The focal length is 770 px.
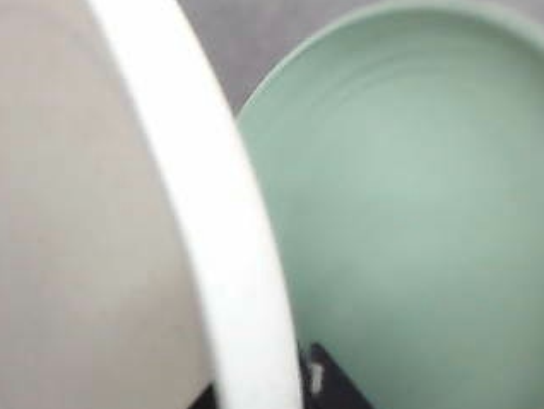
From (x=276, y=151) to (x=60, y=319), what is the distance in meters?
0.189

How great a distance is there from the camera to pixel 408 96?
32.5 centimetres

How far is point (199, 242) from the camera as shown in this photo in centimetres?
8.0

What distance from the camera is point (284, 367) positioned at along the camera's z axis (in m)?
0.093

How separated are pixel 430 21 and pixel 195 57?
0.754ft

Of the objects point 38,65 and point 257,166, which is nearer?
point 38,65

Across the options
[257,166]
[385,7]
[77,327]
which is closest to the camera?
[77,327]

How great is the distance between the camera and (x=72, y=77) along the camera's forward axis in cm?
15.2

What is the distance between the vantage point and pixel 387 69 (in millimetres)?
329

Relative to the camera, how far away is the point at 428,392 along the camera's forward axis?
11.84 inches

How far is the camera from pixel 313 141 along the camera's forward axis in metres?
0.352

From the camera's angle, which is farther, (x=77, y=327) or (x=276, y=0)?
(x=276, y=0)

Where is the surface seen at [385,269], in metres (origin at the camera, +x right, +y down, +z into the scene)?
(0.048, 0.027, 0.324)

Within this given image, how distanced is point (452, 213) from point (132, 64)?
0.242 m

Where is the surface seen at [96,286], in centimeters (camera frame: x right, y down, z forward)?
(-3.8, 1.8, 16.9)

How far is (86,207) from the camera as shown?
16.4cm

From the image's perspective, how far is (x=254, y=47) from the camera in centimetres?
61.3

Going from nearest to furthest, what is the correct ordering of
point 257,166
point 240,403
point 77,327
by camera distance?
point 240,403 → point 77,327 → point 257,166

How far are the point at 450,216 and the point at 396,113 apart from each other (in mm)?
52

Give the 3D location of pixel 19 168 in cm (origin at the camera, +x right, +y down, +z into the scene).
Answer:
(-5.7, -0.8, 17.7)

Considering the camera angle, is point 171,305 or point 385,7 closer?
point 171,305

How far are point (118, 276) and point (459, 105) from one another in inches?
7.38

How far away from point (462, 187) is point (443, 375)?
7.3 cm
